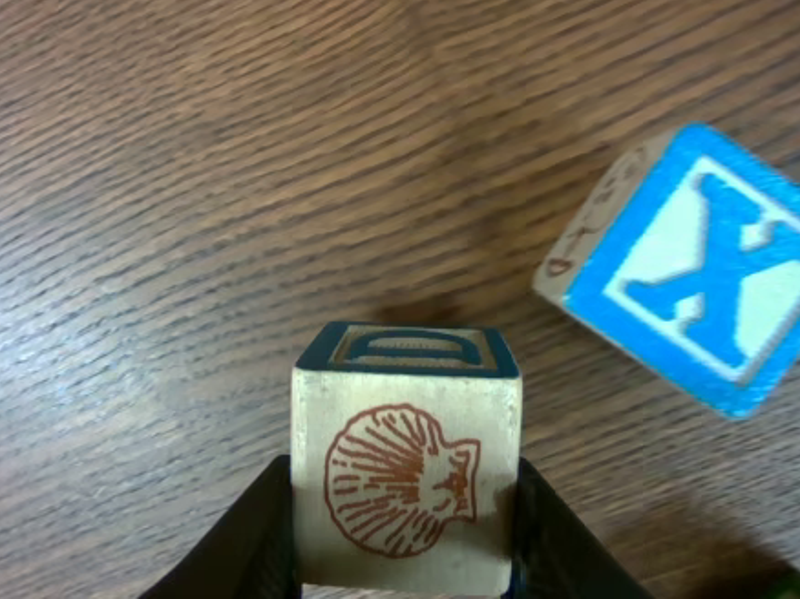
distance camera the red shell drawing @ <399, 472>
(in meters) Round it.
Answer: That's 0.08 m.
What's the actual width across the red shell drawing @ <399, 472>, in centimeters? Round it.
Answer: Around 2 cm, I'd say.
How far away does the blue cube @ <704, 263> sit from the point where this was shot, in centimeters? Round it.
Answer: 8 cm.
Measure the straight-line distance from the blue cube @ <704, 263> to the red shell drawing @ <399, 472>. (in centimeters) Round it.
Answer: Around 5 cm, point to point.
